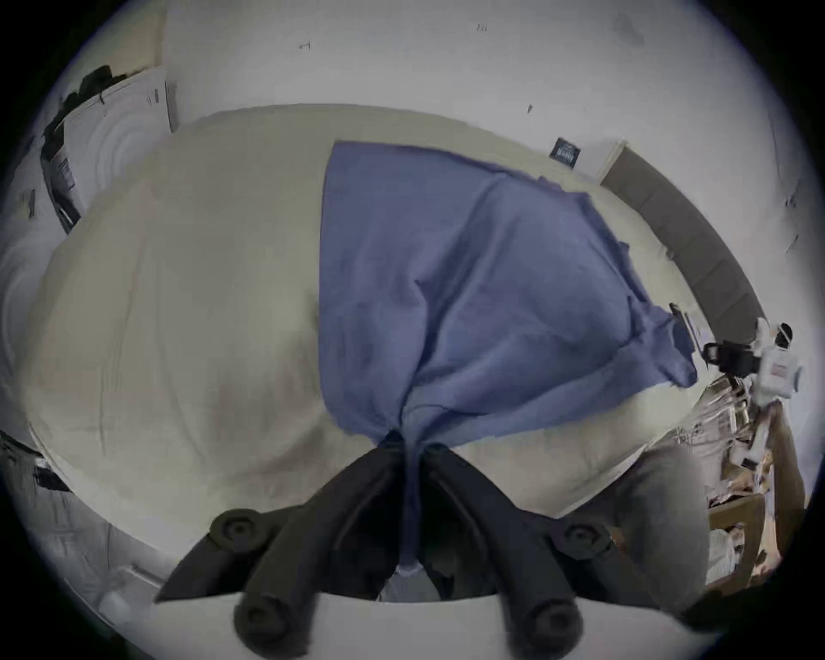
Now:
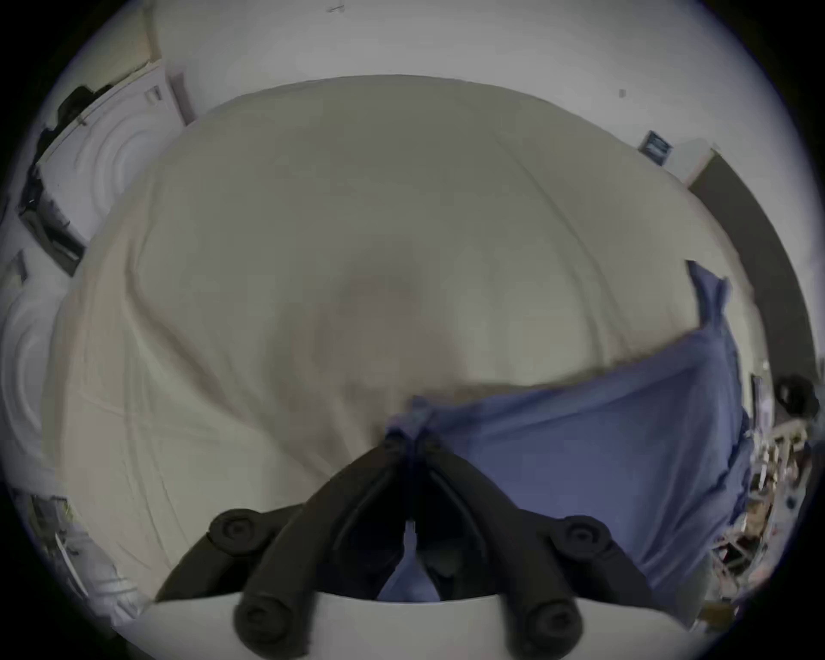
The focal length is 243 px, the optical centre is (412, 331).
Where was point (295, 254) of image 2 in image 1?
[271, 173]
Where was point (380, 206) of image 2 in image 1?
[314, 159]
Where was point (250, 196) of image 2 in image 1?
[246, 157]
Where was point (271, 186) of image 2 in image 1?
[258, 154]
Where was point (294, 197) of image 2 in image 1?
[272, 157]
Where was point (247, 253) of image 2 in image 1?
[246, 174]
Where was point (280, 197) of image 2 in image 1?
[264, 157]
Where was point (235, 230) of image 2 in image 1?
[238, 168]
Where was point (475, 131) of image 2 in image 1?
[380, 134]
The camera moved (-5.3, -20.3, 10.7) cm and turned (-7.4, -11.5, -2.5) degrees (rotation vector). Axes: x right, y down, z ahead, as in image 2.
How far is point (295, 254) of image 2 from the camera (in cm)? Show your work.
Same point in image 1: (271, 173)
Lens distortion: too large to triangulate
Depth by eye ~ 14.4 cm
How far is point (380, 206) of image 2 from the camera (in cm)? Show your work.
Same point in image 1: (314, 159)
Lens distortion: too large to triangulate
Depth by eye ~ 16.4 cm
